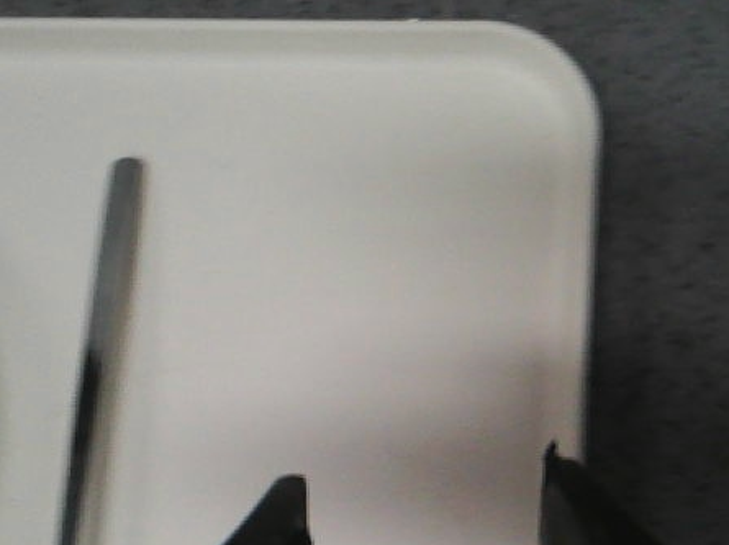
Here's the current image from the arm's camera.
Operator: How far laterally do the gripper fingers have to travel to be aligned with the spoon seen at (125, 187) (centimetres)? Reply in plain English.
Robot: Compared with the fingertips, the spoon seen at (125, 187) sits off to the side by 8.7 centimetres to the left.
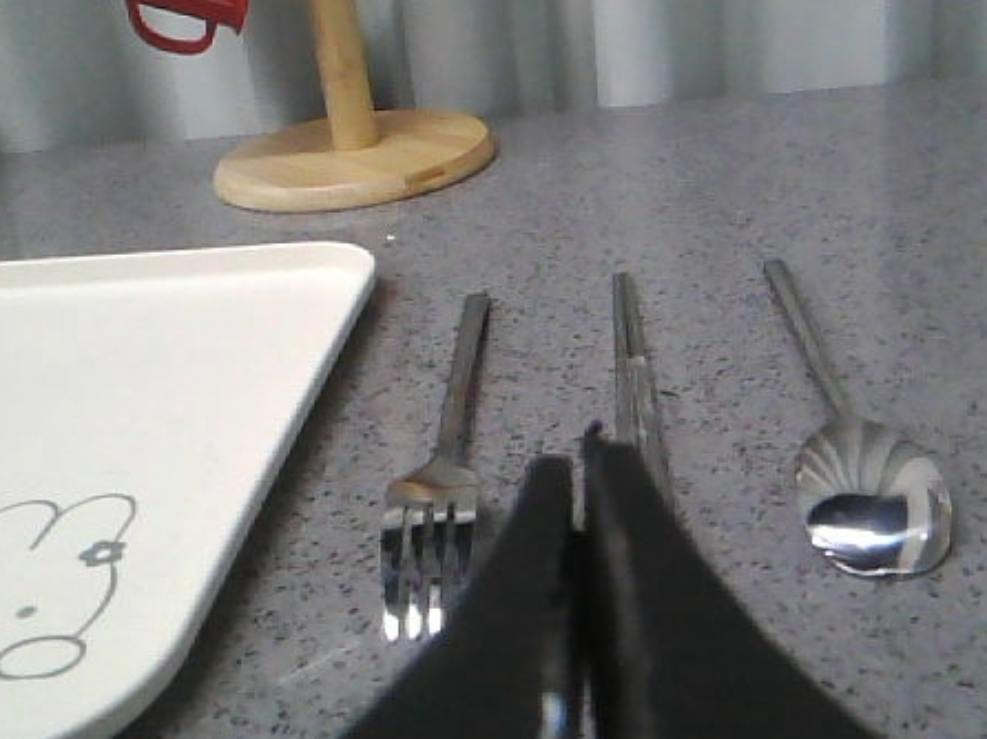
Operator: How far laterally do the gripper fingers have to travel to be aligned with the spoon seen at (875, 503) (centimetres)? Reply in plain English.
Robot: Compared with the fingertips, the spoon seen at (875, 503) sits off to the side by 7.2 centimetres to the right.
